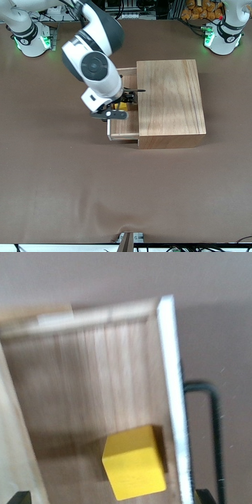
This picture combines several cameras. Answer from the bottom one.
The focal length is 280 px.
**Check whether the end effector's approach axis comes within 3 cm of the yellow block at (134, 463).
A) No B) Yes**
B

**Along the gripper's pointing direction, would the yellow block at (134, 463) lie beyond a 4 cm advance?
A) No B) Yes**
B

